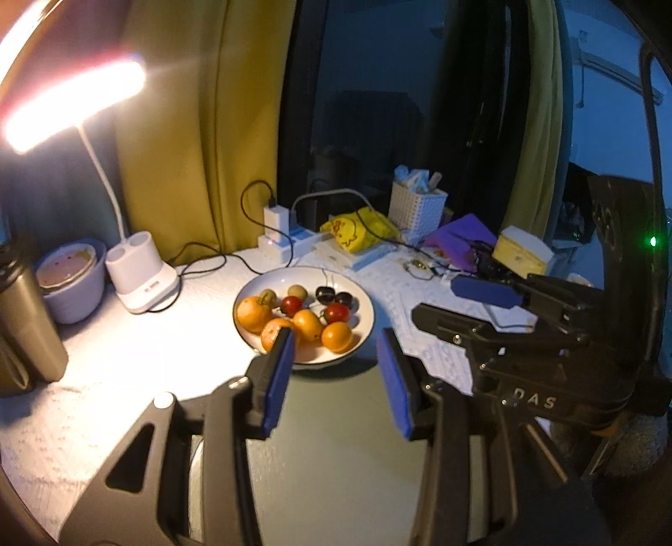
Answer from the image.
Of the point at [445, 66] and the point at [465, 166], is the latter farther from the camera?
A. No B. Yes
B. Yes
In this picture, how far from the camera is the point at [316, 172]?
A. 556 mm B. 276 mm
A. 556 mm
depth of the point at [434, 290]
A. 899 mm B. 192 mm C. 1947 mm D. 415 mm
D. 415 mm
